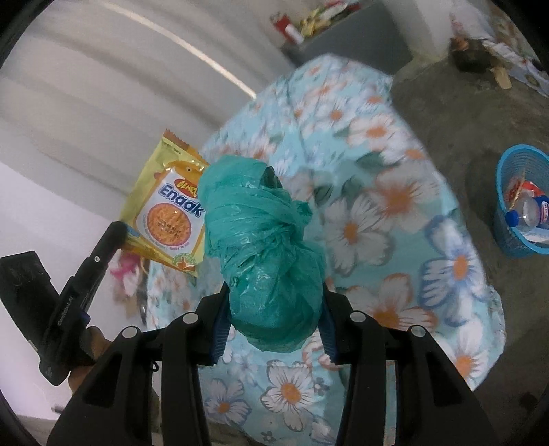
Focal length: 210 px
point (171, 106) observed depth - 94 centimetres
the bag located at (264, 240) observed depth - 9 centimetres
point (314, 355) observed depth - 15 centimetres
